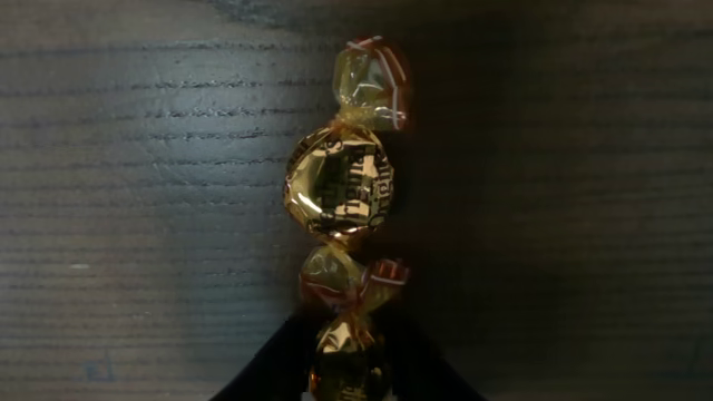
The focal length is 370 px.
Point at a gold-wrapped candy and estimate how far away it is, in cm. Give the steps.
Position in the image: (340, 170)
Endpoints: (315, 235), (398, 58)
Span in the image = √((398 − 315)² + (235 − 58)²) = 195 px
Actual span ≈ 3.7 cm
Depth = focal length × actual span / span in the image = 370 × 3.7 / 195 = 7.0 cm
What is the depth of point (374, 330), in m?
0.079
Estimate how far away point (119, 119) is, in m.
0.081
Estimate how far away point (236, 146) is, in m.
0.082
